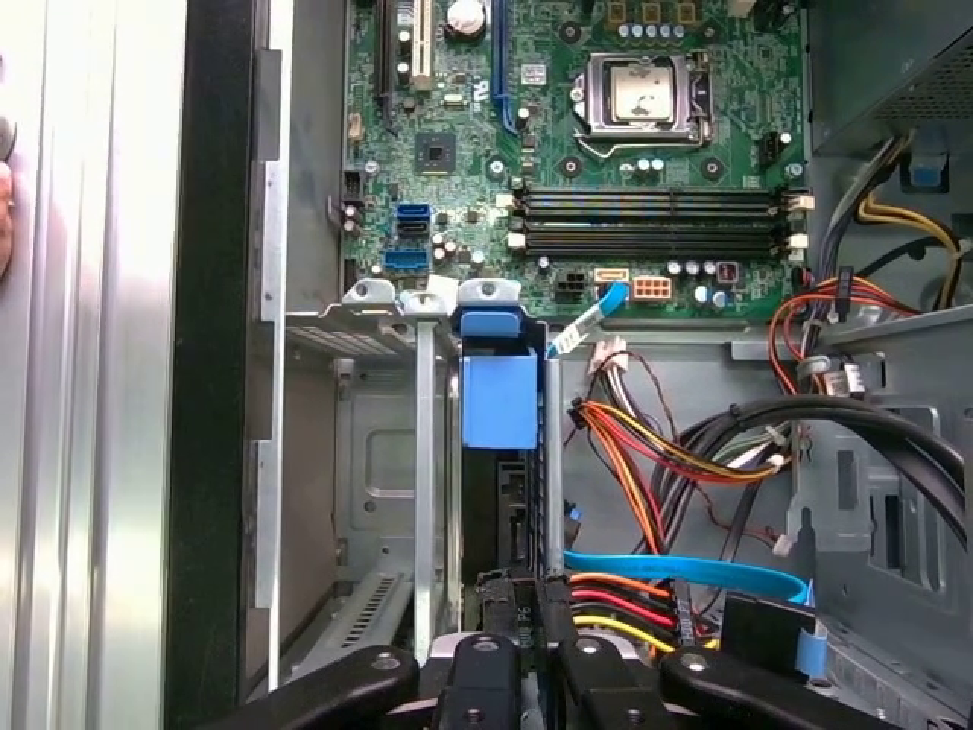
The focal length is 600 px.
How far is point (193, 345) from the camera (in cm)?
15.7
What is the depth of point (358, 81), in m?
0.33
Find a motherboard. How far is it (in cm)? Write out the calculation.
Pixel: (569, 148)
Edges: (345, 160), (803, 160)
Span in the image = 803 - 345 = 458 px
True span ≈ 24.7 cm
Distance = focal length · true span / span in the image = 600 · 24.7 / 458 = 32.4 cm
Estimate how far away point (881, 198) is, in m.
0.33
